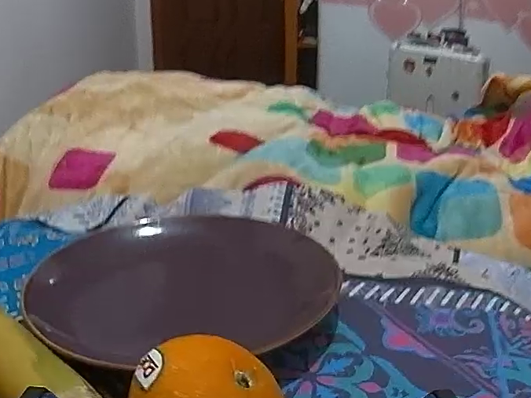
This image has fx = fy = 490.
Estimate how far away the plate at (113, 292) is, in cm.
29.2
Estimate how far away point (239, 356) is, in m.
0.17
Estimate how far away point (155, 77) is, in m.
0.97
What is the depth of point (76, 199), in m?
0.61
